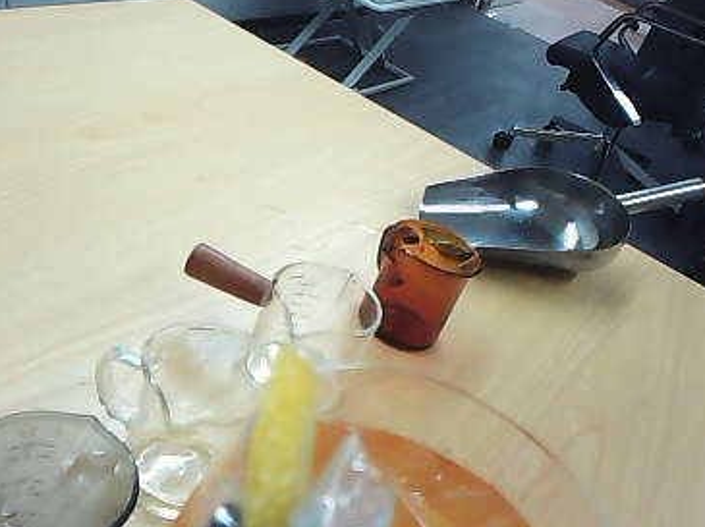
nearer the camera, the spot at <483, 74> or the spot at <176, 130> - the spot at <176, 130>
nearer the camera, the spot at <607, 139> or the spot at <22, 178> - the spot at <22, 178>
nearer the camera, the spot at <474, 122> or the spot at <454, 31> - the spot at <474, 122>
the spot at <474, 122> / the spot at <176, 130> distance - 8.7 ft
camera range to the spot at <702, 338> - 2.3 ft
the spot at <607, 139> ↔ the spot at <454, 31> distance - 4.6 ft
